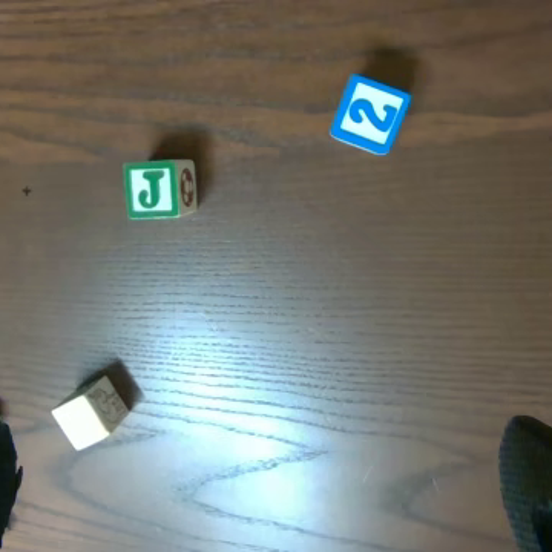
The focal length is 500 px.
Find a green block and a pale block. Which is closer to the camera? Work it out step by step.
Green block: at (160, 181), depth ≈ 26.0 cm
Pale block: at (92, 411), depth ≈ 30.3 cm
Comparison: 26.0 < 30.3
Closer: green block
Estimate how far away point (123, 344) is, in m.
0.322
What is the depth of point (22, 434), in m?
0.358
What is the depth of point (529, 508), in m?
0.083
